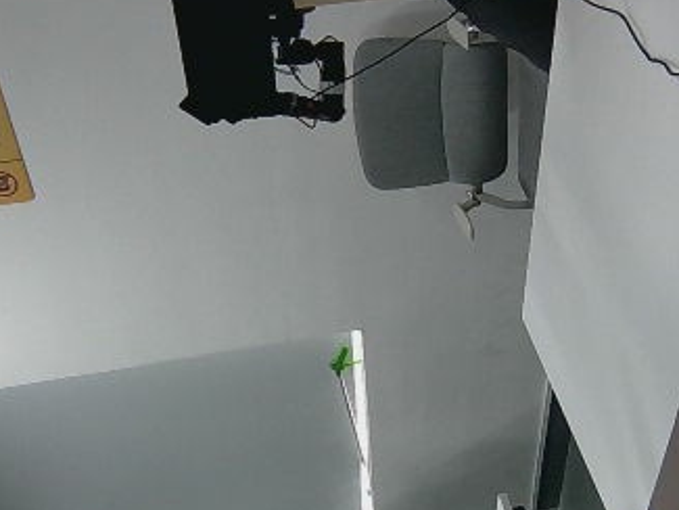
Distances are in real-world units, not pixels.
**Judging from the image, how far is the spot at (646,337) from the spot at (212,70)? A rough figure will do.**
Around 2ft.

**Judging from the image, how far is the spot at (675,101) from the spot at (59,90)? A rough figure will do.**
Around 6ft.

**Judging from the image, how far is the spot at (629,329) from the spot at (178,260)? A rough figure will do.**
Around 7ft.

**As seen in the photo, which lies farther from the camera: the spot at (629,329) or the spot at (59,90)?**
The spot at (59,90).

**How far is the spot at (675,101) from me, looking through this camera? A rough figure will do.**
Around 4ft.

